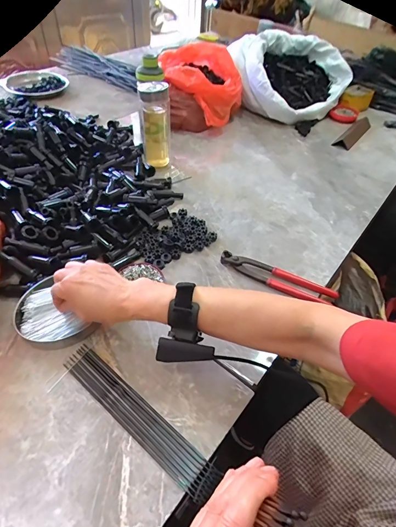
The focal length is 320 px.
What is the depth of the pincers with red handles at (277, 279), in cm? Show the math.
Edges: (220, 256), (333, 300)
True span ≈ 20.8 cm
Apparent span = sqrt((333 - 220)^2 + (300 - 256)^2) = 121 px
Depth = focal length * true span / apparent span = 320 * 20.8 / 121 = 55.0 cm
